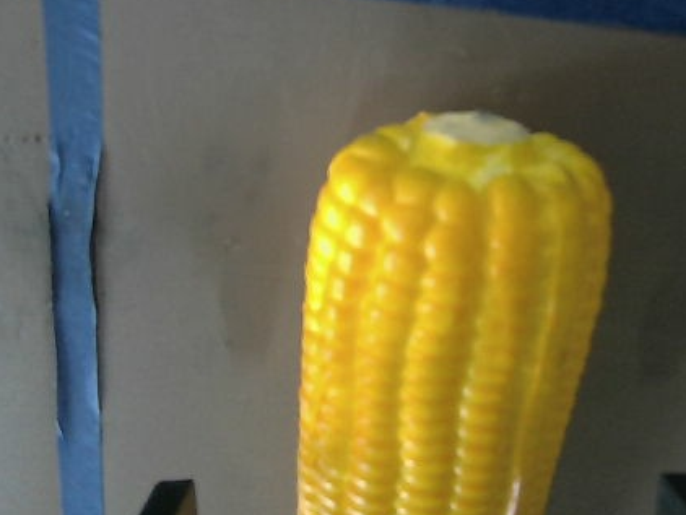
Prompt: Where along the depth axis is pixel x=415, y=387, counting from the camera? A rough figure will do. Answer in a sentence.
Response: Measured from the camera, pixel x=415, y=387 is 12 centimeters away.

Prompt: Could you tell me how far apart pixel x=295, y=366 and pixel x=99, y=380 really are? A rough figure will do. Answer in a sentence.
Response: The estimated distance from pixel x=99, y=380 to pixel x=295, y=366 is 4 centimeters.

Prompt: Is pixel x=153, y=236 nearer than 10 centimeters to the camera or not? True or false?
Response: False.

